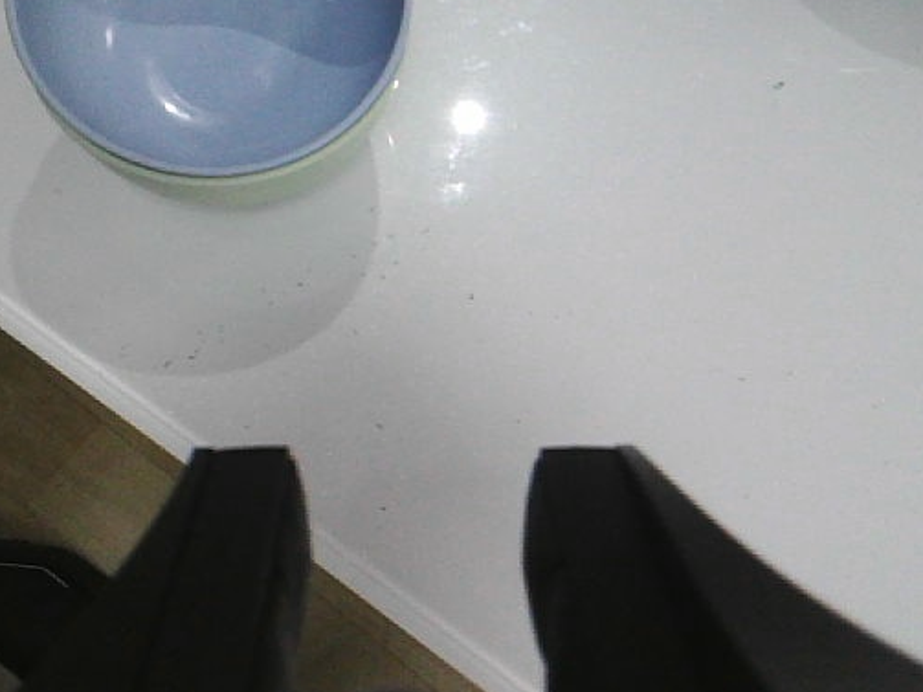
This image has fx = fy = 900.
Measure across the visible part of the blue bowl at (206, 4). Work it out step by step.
Real size: about 13.2 cm
Edge pixels: (8, 15), (406, 15)
Size in pixels = 406 - 8 = 398 px
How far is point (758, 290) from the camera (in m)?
0.355
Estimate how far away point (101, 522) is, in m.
1.013
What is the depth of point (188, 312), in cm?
34.0
